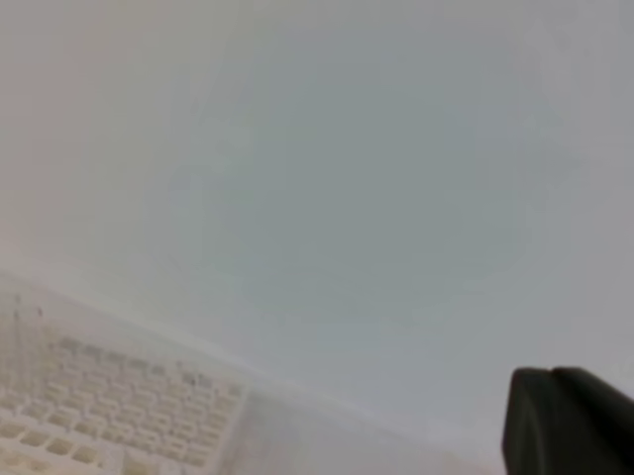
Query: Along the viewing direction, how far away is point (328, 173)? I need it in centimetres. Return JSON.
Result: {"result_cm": 49.9}
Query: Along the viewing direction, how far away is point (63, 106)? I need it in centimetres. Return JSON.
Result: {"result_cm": 56.0}
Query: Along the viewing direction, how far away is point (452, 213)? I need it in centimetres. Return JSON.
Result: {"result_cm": 48.1}
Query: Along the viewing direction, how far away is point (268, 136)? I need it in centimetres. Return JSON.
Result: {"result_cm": 50.2}
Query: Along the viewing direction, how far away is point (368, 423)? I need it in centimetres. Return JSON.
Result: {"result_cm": 58.8}
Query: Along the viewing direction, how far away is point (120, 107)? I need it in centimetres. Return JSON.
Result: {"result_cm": 54.0}
